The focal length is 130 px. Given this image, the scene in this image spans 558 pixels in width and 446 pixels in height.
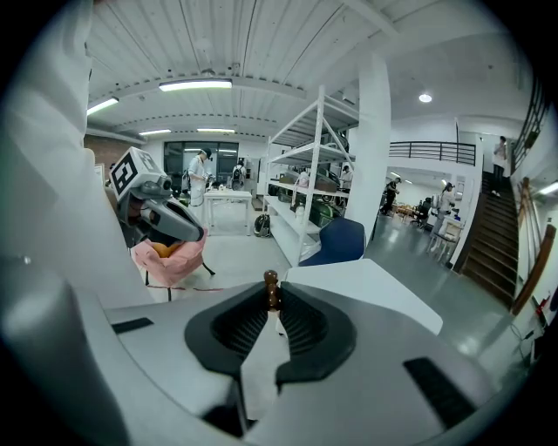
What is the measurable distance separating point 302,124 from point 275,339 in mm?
2312

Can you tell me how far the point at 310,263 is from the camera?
1.140 metres

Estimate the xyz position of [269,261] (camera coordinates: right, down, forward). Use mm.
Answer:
(-118, 590, 1807)

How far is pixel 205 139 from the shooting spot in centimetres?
427.8

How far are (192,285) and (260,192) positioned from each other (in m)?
4.513

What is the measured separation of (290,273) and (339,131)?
1.418 m

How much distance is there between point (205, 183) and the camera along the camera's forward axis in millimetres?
2177

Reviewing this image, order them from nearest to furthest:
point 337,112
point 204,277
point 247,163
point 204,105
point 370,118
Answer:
1. point 370,118
2. point 337,112
3. point 204,277
4. point 204,105
5. point 247,163

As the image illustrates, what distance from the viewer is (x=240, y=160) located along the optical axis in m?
4.638

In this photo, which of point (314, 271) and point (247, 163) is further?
point (247, 163)

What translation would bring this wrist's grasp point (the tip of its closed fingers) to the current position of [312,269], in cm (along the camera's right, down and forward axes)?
(19.7, 22.2, 58.6)

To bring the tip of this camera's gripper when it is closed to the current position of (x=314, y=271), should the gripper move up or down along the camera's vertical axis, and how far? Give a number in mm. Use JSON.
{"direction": "down", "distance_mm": 227}

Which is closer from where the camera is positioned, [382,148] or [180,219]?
[180,219]

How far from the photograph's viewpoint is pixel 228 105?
245.9cm

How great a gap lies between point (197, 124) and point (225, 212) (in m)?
3.120

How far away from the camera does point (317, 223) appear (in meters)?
1.484

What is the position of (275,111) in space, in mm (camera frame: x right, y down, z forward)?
(-77, -2699, 2719)

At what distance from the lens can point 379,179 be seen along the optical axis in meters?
1.038

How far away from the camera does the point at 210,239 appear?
2.171 m

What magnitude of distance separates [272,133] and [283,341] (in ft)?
17.961

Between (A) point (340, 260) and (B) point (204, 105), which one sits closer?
(A) point (340, 260)

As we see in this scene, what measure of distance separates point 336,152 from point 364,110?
535 millimetres

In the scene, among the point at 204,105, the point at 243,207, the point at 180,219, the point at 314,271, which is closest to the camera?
the point at 180,219

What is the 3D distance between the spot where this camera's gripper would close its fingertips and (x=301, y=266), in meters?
1.074

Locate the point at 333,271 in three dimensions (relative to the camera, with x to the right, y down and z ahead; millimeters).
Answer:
(312, 291, 686)

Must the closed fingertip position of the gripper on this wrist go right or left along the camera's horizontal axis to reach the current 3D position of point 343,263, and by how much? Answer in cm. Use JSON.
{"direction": "right", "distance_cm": 41.9}

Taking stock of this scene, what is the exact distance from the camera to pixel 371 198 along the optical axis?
1.088 meters
